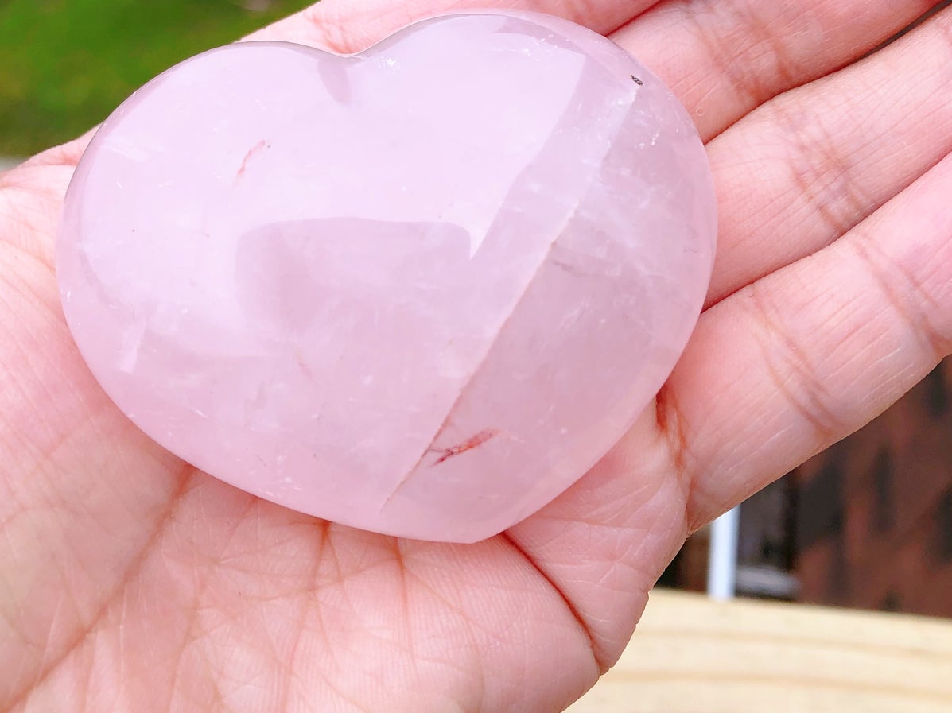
From the viewpoint of this photo, the pink crystal heart at [393, 265] is 159 mm away.
The spot at [688, 654] appears at a camera distance of 203 mm.
The real-world distance between the spot at [270, 587] and the pink crystal heart at [393, 265] is approximately 39 mm.
The picture puts the spot at [764, 363] at a depth of 175 mm.
The distance between the lens and the spot at [270, 587] is 167 mm.
From the lens, the spot at [132, 372] is about 162 mm away.
